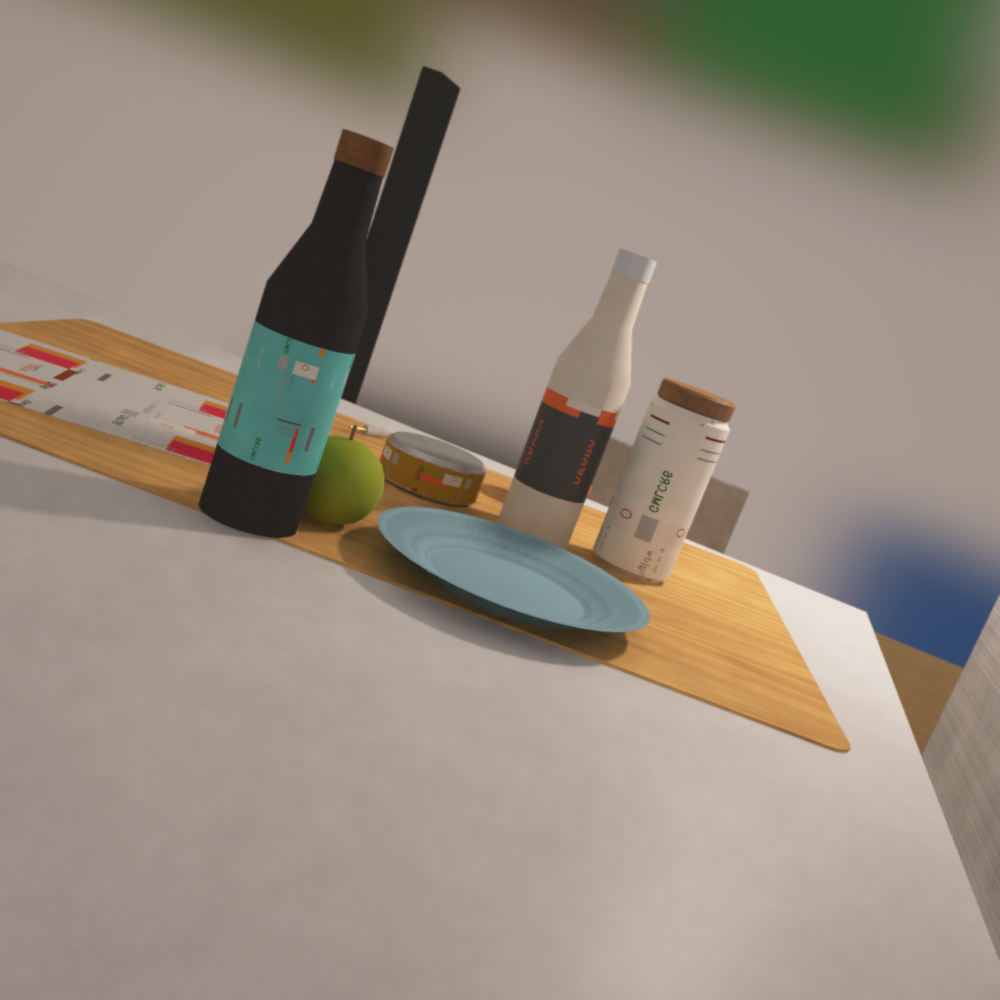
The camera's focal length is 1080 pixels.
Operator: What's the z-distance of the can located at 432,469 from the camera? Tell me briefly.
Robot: 836 mm from the camera.
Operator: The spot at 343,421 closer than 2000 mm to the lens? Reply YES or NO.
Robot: YES
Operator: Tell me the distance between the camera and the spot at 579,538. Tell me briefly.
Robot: 909 mm, roughly.
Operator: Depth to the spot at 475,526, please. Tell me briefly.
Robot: Around 763 mm.
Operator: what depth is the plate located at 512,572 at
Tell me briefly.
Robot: 724 mm, roughly.
